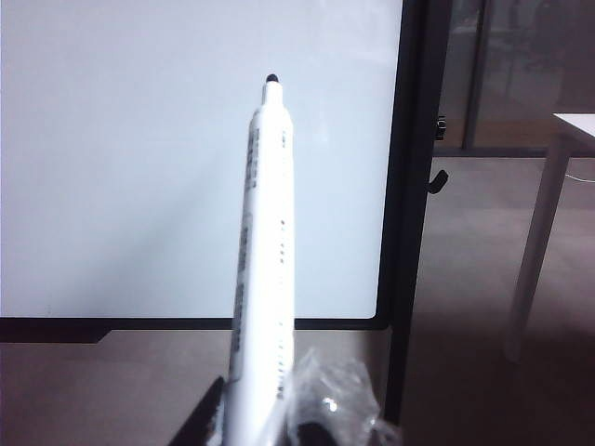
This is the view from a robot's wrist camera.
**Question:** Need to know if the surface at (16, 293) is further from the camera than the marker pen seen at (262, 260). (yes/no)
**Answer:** yes

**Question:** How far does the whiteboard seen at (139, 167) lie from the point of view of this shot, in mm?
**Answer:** about 417 mm

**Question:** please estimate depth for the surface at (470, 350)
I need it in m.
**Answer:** about 1.47 m

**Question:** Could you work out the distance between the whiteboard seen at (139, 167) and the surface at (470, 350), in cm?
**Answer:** about 138 cm

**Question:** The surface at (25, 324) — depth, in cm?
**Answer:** about 49 cm

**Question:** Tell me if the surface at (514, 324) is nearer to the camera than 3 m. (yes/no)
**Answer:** yes

